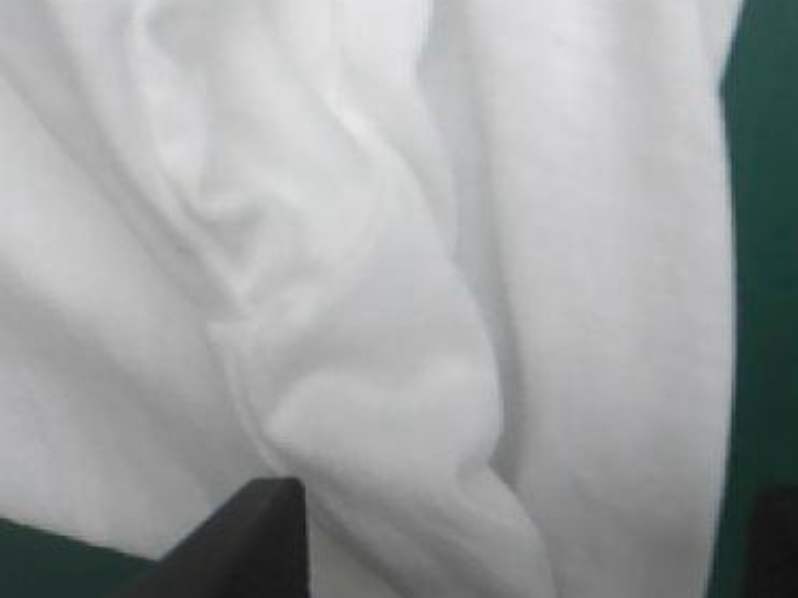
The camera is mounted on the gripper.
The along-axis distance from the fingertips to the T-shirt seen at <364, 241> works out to two centimetres.
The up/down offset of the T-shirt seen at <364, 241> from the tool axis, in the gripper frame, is three centimetres up.
